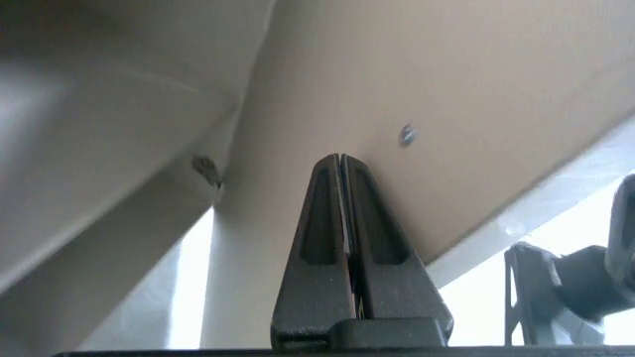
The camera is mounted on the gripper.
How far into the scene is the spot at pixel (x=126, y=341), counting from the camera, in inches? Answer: 23.1 in
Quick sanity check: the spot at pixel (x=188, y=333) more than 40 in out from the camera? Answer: No
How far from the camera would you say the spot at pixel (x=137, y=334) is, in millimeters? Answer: 603 mm
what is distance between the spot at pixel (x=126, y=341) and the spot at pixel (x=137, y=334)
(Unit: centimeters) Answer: 2.0 cm
